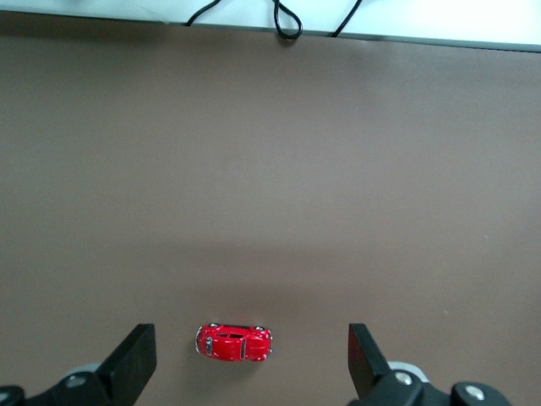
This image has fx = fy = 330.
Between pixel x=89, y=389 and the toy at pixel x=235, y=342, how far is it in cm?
38.6 cm.
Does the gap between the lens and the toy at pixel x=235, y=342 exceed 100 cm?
No.
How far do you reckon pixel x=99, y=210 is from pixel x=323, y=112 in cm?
37.4 cm.
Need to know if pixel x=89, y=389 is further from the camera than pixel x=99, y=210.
No.
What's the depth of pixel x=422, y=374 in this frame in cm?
49.5 cm.
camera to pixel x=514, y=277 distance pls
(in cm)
49.9 cm.
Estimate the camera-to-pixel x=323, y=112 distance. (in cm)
49.9 cm.
